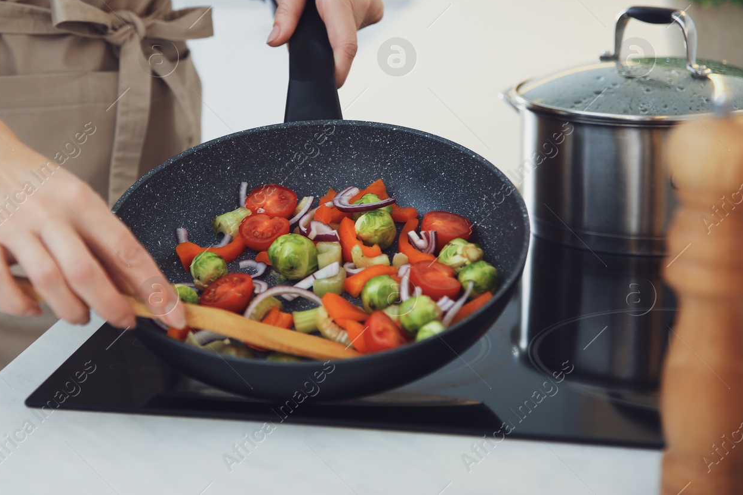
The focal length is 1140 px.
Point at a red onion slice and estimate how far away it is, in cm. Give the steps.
Position in the image: (281, 292)
Opposite edges: (244, 308), (316, 294)
Span in pixels = √((316 − 244)² + (308 − 294)²) = 73 px
True span ≈ 4.6 cm
Depth = focal length × true span / span in pixels = 1140 × 4.6 / 73 = 71.8 cm
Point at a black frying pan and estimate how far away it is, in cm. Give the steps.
Position in the image: (314, 172)
Opposite edges: (113, 212), (529, 223)
Span in pixels = √((529 − 113)² + (223 − 212)²) = 416 px
True span ≈ 30.1 cm
Depth = focal length × true span / span in pixels = 1140 × 30.1 / 416 = 82.5 cm
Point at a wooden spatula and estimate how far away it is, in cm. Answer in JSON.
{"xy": [193, 311], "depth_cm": 63.8}
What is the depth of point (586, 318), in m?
0.723
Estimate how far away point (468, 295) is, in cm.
70.0
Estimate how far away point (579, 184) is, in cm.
79.6
